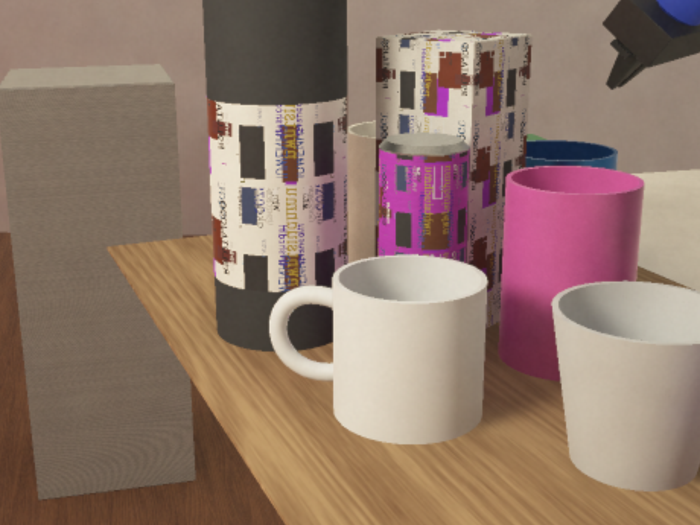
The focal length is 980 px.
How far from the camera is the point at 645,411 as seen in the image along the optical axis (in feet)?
1.436

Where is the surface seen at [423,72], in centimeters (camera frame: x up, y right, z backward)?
(11.7, 4.5, -60.1)

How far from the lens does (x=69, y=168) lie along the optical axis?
193.8 cm

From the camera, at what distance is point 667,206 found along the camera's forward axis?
0.980 m

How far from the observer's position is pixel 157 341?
6.861 ft

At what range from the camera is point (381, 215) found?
0.584m

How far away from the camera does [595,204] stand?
0.540m

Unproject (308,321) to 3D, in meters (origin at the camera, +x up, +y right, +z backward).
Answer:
(-0.037, -0.026, -0.614)

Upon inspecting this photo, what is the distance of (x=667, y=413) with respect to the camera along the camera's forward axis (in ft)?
1.434

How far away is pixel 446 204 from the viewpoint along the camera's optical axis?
566 mm

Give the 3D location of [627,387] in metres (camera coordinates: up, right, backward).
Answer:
(-0.055, 0.122, -0.435)

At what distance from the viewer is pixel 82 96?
1905 millimetres
